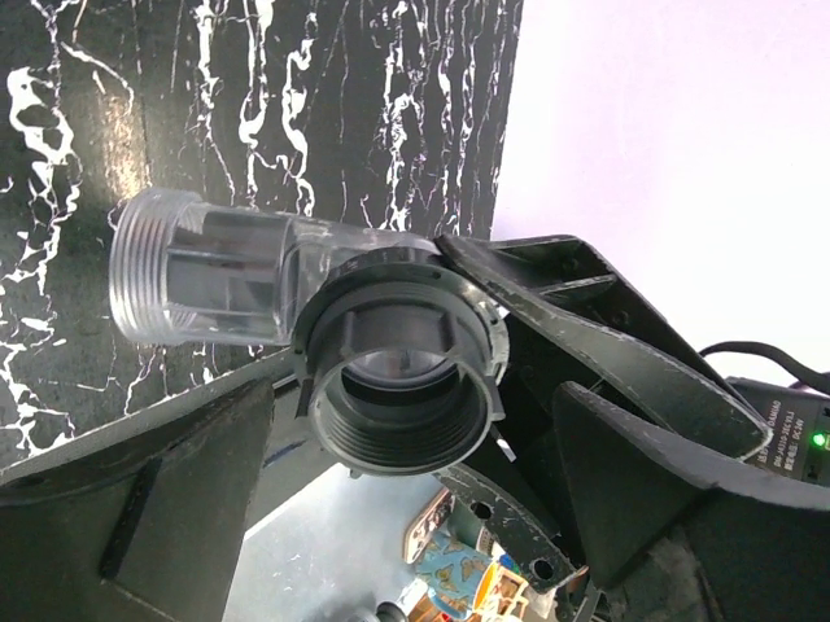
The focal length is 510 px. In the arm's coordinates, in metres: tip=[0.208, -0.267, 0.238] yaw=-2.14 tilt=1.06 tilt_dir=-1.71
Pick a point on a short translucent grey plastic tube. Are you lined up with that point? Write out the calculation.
Short translucent grey plastic tube: at (202, 271)
Spot straight below the gripper: (278, 331)
Error right in the image ≈ -0.012 m
Error up in the image ≈ 0.023 m
Image right, in the arm's axes = (cos(yaw), sin(yaw)) = (cos(-2.14), sin(-2.14)) = (-0.539, -0.842)
Image up, in the arm's axes = (-sin(yaw), cos(yaw)) = (0.842, -0.539)
Move = error right * image right + error up * image up = -0.012 * (-0.539, -0.842) + 0.023 * (0.842, -0.539) = (0.026, -0.002) m
New position = tip + move = (0.208, -0.267) + (0.026, -0.002) = (0.234, -0.269) m
Length of the move = sqrt(0.026^2 + (-0.002)^2) = 0.026 m
Lined up (within 0.02 m)? 0.026 >= 0.02, so no
